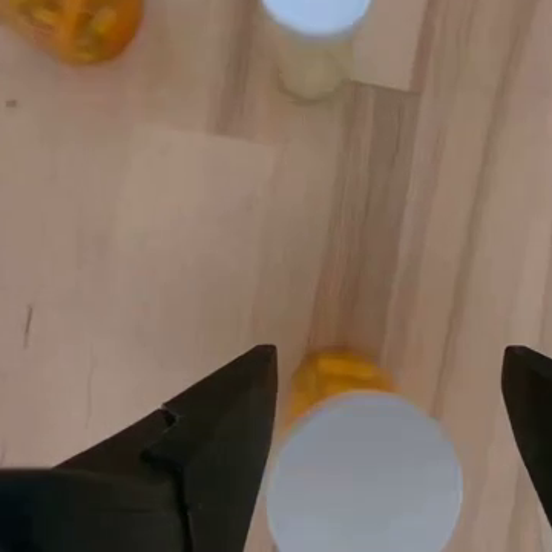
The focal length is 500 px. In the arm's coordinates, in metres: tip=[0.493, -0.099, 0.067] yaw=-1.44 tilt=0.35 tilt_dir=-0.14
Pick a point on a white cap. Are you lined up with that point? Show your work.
White cap: pixel (364, 488)
Going straight down, the gripper lands at: (361, 329)
Gap right in the picture ≈ -0.007 m
Gap up in the picture ≈ -0.027 m
Picture right, in the arm's axes = (cos(yaw), sin(yaw)) = (cos(-1.44), sin(-1.44)) = (0.130, -0.991)
Picture up, in the arm's axes = (-sin(yaw), cos(yaw)) = (0.991, 0.130)
Move = gap right * picture right + gap up * picture up = -0.007 * (0.130, -0.991) + (-0.027) * (0.991, 0.130) = (-0.028, 0.003) m
Goal = tip + move = (0.493, -0.099) + (-0.028, 0.003) = (0.465, -0.096) m
Distance to move = sqrt((-0.028)^2 + 0.003^2) = 0.028 m
Lined up (within 0.02 m)? 0.028 >= 0.02, so no
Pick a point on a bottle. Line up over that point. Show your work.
Bottle: pixel (85, 29)
Going straight down, the gripper lands at: (361, 329)
Gap right in the picture ≈ -0.085 m
Gap up in the picture ≈ 0.091 m
Picture right, in the arm's axes = (cos(yaw), sin(yaw)) = (cos(-1.44), sin(-1.44)) = (0.130, -0.991)
Picture up, in the arm's axes = (-sin(yaw), cos(yaw)) = (0.991, 0.130)
Move = gap right * picture right + gap up * picture up = -0.085 * (0.130, -0.991) + 0.091 * (0.991, 0.130) = (0.079, 0.096) m
Goal = tip + move = (0.493, -0.099) + (0.079, 0.096) = (0.572, -0.003) m
Distance to move = sqrt(0.079^2 + 0.096^2) = 0.124 m
Lined up to begin with (within 0.02 m)? 0.124 >= 0.02, so no
